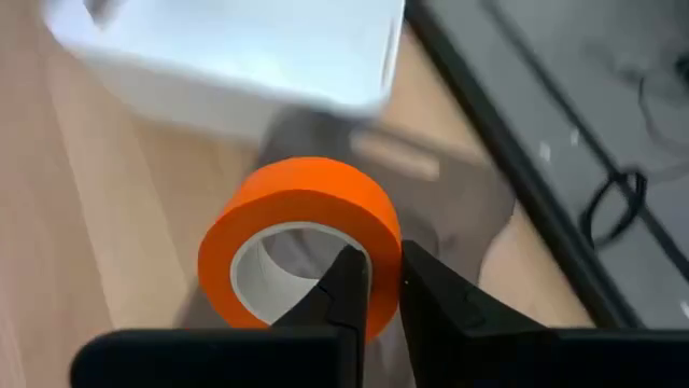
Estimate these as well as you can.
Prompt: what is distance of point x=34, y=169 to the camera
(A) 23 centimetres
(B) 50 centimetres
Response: (A)

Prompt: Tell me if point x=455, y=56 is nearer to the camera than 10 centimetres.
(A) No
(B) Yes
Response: (A)

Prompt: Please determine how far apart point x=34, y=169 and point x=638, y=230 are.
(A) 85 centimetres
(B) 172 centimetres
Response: (B)

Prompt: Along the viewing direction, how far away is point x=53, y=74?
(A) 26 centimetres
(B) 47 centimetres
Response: (A)

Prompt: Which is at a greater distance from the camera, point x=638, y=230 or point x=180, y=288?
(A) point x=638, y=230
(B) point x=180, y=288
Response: (A)

